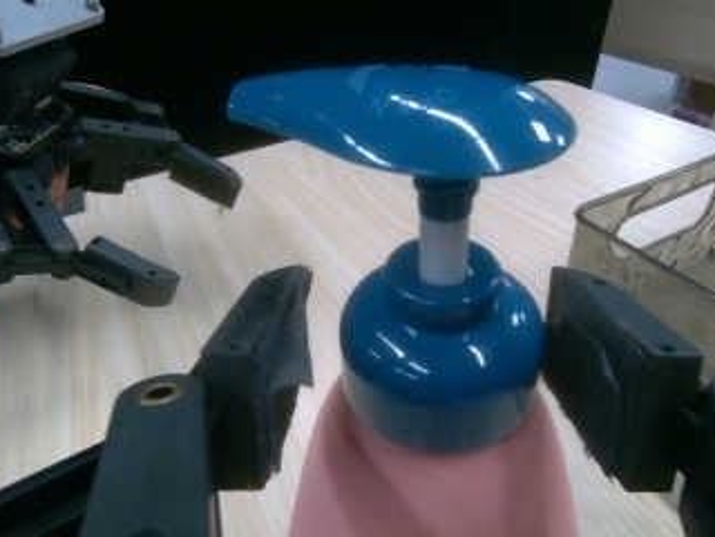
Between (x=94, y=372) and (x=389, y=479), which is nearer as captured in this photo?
(x=389, y=479)

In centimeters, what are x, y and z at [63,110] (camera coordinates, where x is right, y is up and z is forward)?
(-14.4, 7.8, 24.5)

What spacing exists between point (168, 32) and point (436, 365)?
86.8cm

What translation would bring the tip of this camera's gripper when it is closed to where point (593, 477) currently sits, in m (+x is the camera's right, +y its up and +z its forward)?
(0.081, -0.076, 0.079)

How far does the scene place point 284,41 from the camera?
35.52 inches

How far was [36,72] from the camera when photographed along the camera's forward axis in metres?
0.214

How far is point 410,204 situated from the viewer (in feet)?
1.205

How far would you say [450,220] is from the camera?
0.222ft

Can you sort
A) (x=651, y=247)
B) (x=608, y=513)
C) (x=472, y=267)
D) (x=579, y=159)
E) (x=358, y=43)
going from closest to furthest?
(x=472, y=267), (x=608, y=513), (x=651, y=247), (x=579, y=159), (x=358, y=43)

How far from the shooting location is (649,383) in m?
0.064

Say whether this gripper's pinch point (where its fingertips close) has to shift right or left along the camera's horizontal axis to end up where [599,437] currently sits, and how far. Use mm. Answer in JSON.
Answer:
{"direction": "right", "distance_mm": 23}

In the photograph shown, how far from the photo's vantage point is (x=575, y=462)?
19.6 cm

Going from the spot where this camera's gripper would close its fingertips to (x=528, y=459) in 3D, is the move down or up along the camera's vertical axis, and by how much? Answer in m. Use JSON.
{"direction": "down", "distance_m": 0.026}

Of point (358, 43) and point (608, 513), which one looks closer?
point (608, 513)

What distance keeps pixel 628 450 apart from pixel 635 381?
0.036 ft

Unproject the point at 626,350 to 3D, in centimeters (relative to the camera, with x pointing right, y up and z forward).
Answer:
(3.8, -1.2, 6.7)

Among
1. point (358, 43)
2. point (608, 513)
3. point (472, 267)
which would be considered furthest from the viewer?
point (358, 43)

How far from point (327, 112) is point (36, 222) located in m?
0.199

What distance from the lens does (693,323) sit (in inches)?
6.58

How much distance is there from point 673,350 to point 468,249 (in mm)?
31

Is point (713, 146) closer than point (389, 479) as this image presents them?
No

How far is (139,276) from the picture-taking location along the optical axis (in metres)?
0.218

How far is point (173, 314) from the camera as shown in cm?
29.0

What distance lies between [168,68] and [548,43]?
0.942m

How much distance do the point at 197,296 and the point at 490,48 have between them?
45.69 inches

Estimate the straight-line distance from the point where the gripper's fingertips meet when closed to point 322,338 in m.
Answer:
0.161

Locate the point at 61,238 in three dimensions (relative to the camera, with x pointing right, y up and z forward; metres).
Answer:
(-0.127, 0.013, 0.213)
